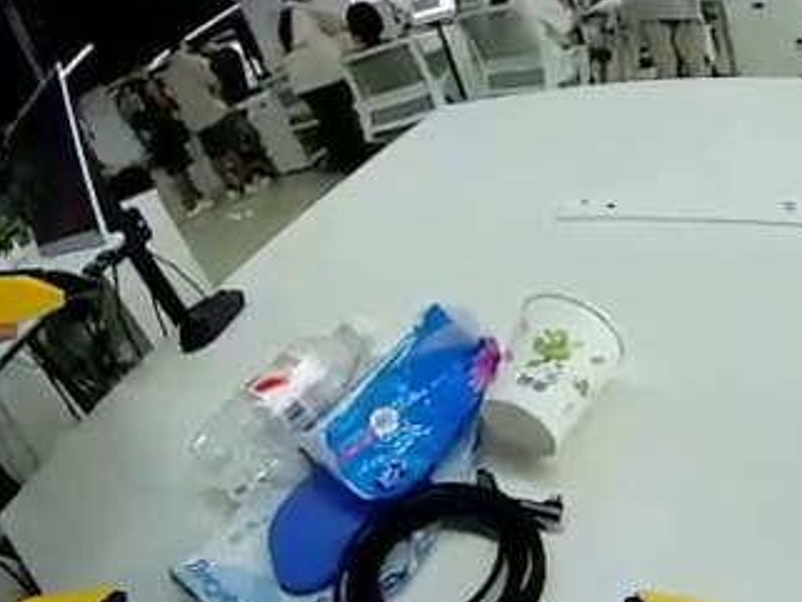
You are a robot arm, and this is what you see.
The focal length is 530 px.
### Which half of the photo, left or right, would you crop off to get rid of the paper cup?
right

### From the camera's spot, on which side of the bottle at (246, 445) should I tell someone to look for the paper cup, right or left?
right

### If x-coordinates increased from the right edge toward the left edge, would the small blue packet at (401, 420) have a lower x-coordinate than the bottle at (246, 445)?
yes

